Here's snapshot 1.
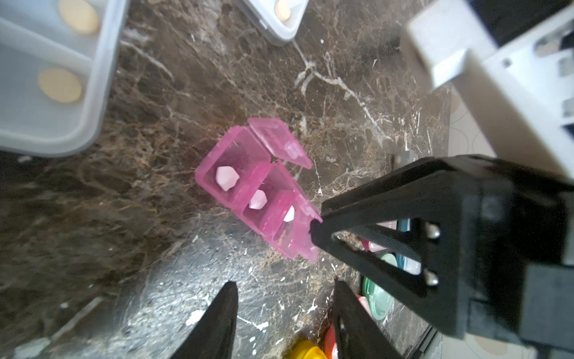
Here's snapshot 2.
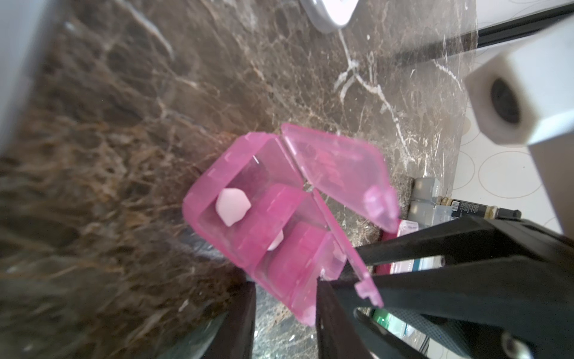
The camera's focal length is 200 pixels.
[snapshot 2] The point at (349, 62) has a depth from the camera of 5 inches.
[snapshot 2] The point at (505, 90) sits 3 inches from the camera.
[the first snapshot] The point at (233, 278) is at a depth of 5 inches.
